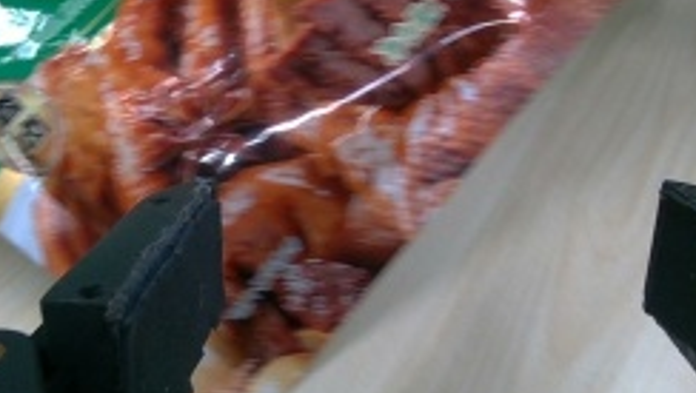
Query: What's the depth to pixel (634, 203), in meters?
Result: Roughly 0.197 meters from the viewpoint.
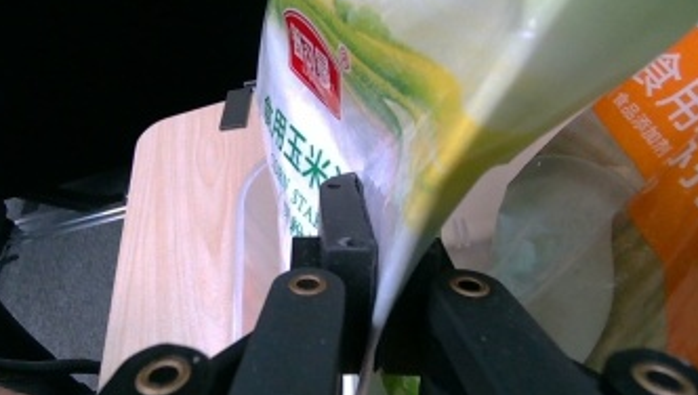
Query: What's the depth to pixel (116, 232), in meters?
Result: Roughly 1.136 meters from the viewpoint.
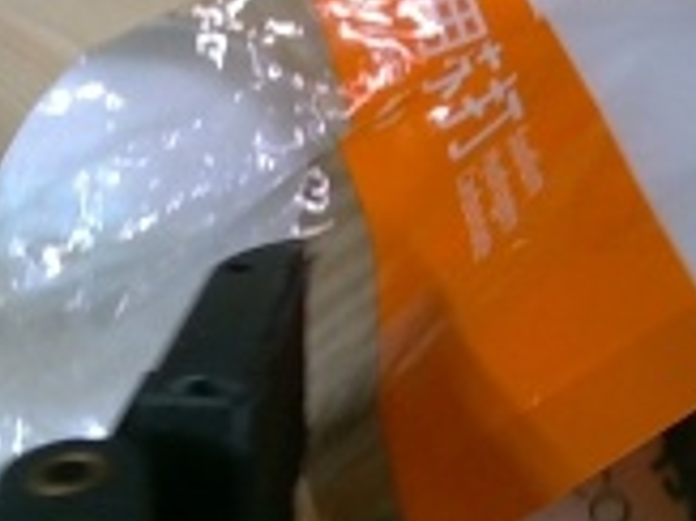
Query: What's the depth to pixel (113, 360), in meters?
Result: Roughly 0.127 meters from the viewpoint.
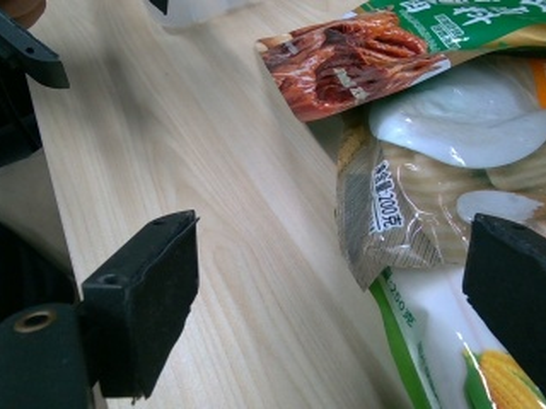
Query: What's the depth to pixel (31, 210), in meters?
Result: Roughly 0.342 meters from the viewpoint.
